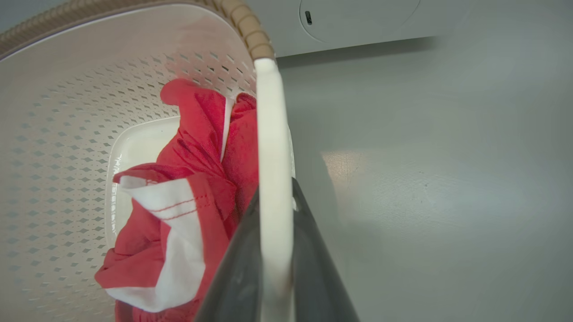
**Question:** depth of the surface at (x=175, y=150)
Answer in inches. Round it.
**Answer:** It's 6 in away.

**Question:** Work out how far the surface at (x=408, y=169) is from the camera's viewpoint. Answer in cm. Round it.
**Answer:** It's 21 cm away.

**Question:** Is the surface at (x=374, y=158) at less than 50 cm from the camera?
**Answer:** Yes.

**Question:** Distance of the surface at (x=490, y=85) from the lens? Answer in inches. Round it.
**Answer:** Approximately 8 in.

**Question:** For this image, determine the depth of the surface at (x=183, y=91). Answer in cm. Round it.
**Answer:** It's about 17 cm away.

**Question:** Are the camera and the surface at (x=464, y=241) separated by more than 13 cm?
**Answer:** Yes.

